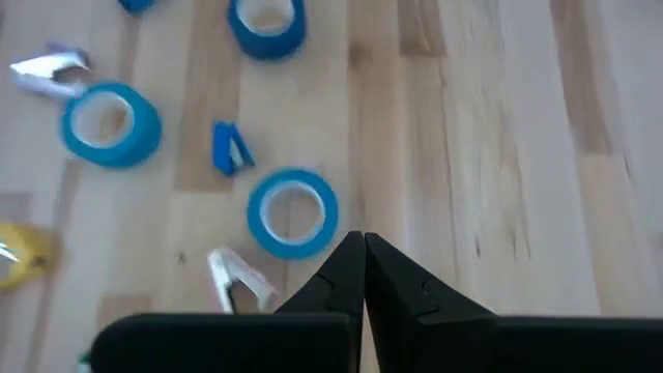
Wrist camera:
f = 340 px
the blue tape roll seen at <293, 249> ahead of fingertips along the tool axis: 9.7 centimeters
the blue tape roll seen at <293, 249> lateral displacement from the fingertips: Left 3.6 centimeters
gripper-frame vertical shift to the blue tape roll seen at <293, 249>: Down 6.0 centimeters
